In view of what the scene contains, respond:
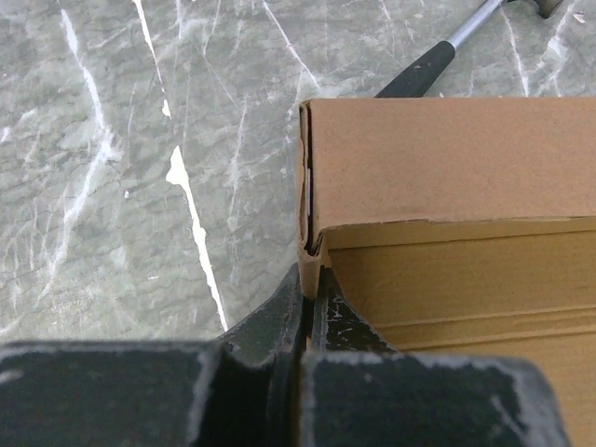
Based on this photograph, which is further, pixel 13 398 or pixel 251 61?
pixel 251 61

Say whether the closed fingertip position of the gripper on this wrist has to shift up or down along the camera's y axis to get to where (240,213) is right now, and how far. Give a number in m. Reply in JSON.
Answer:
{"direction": "up", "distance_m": 0.023}

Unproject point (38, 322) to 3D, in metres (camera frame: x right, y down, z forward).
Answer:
(-0.113, 0.044, 0.185)

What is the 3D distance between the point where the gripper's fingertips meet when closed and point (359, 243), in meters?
0.044

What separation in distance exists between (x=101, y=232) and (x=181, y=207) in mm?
38

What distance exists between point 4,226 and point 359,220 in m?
0.181

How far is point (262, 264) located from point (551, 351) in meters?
0.138

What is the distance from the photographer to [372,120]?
119 millimetres

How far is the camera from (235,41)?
233 mm

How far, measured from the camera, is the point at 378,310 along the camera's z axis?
0.179m

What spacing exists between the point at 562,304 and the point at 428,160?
12.2 centimetres

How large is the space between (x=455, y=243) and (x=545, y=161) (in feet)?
0.268

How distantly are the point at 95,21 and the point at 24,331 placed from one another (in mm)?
170

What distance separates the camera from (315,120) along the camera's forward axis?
120 millimetres

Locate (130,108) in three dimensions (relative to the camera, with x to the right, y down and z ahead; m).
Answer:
(-0.087, -0.061, 0.220)

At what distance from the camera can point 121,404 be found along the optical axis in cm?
3.2

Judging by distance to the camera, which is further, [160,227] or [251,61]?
[251,61]

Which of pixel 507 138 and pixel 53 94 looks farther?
pixel 53 94

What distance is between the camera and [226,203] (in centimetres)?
20.2

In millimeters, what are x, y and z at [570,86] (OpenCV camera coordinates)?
(161, -81, 223)

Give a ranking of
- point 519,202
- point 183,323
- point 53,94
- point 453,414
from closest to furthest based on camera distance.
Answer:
point 453,414 < point 519,202 < point 183,323 < point 53,94

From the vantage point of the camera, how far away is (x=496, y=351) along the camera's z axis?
17.2 centimetres

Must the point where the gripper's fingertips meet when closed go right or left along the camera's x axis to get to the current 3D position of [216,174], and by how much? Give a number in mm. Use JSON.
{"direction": "left", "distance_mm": 48}

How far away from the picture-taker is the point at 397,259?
0.186 m

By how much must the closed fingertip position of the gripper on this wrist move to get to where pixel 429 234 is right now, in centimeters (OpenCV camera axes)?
(5.5, -1.3, 3.5)

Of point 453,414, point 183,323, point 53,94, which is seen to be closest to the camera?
point 453,414

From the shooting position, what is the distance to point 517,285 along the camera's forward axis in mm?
180
